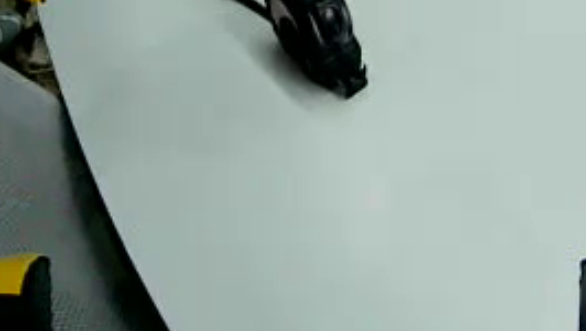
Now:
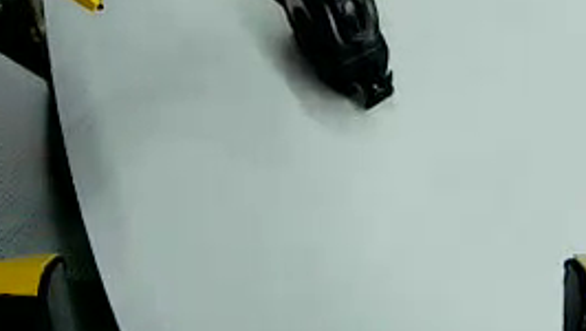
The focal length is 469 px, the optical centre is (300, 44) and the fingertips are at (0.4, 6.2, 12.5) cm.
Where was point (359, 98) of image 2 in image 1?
[340, 91]
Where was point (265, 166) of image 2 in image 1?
[257, 161]
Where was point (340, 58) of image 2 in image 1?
[322, 57]
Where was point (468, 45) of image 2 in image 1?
[429, 43]
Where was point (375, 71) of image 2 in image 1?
[351, 67]
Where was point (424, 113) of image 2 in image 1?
[401, 108]
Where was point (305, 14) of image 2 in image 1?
[291, 22]
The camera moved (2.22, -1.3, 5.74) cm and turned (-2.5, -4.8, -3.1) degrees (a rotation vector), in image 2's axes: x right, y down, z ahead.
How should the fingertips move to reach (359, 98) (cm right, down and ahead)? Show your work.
In image 1: (340, 91)
Lens distortion: small
Without the rotation = (340, 91) rotated by (2.5, 4.8, 3.1) degrees = (378, 74)
Disparity in y = 74 − 98 = -24 px
Pixels from centre = 74 − 44 = 30 px
Depth = (focal length × move down − pixels from centre × move ahead) ÷ disparity = (469 × (-1.3) − 30 × 5.74) ÷ (-24) = (-609.7 − 172.2) ÷ (-24) = -781.9 ÷ (-24) = 32.6 cm
Right of the camera = (x − centre x) × depth ÷ focal length = (359 − 300) × 32.6 ÷ 469 = 4.1 cm
Down from the camera = (y − centre y) × depth ÷ focal length = (98 − 44) × 32.6 ÷ 469 = 3.8 cm
Offset = (right, down, depth) − fingertips = (4.1, 3.8, 32.6) − (0.4, 6.2, 12.5) = (3.7, -2.4, 20.1) cm
Between the fingers? no
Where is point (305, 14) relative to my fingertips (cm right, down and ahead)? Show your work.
In image 1: (291, 22)
Lens distortion: small
Without the rotation = (291, 22) rotated by (2.5, 4.8, 3.1) degrees = (332, 2)
Disparity in x = 332 − 305 = 27 px
Pixels from centre = 332 − 300 = 32 px
Depth = (focal length × move right − pixels from centre × move ahead) ÷ disparity = (469 × 2.22 − 32 × 5.74) ÷ 27 = (1041.18 − 183.68) ÷ 27 = 857.5 ÷ 27 = 31.8 cm
Right of the camera = (x − centre x) × depth ÷ focal length = (305 − 300) × 31.8 ÷ 469 = 0.3 cm
Down from the camera = (y − centre y) × depth ÷ focal length = (14 − 44) × 31.8 ÷ 469 = -2.0 cm
Offset = (right, down, depth) − fingertips = (0.3, -2.0, 31.8) − (0.4, 6.2, 12.5) = (-0.1, -8.2, 19.3) cm
Between the fingers? no
